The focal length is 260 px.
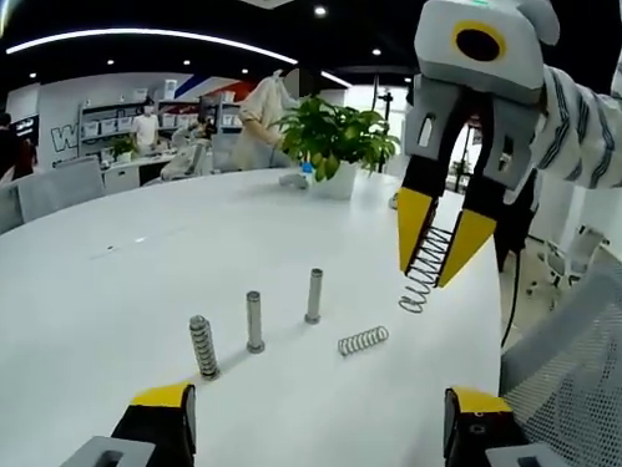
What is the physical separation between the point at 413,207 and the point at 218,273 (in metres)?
0.282

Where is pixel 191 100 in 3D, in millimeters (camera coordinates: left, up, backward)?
(2678, 3061, -4957)

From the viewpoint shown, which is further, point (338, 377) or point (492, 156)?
point (338, 377)

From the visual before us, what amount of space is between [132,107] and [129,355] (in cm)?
602.5

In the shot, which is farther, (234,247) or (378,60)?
(378,60)

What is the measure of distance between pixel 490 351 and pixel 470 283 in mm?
175

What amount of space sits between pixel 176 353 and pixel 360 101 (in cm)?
624.8

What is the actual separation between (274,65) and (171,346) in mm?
6331

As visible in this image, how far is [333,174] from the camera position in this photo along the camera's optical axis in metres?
0.789

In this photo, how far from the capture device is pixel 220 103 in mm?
4014

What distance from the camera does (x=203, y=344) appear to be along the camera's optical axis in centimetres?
16.6

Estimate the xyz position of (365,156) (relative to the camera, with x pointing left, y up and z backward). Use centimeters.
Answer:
(-16.6, 24.3, -78.4)

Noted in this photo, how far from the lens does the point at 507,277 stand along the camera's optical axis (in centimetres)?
227.6

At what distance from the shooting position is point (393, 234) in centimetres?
56.9

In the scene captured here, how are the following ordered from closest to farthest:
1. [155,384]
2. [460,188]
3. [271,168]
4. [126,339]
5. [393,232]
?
1. [155,384]
2. [126,339]
3. [393,232]
4. [271,168]
5. [460,188]

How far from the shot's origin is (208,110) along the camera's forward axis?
3.888 m

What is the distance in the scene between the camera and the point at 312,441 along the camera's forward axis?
0.450 ft

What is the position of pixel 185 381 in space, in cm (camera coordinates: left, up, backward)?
(10.5, -11.6, -17.2)

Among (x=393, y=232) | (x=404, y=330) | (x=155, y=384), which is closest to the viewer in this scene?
(x=155, y=384)

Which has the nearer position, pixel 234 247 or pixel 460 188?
pixel 234 247

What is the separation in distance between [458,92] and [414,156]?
0.056 m

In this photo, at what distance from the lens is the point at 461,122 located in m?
0.139

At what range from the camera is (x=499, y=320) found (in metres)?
0.280
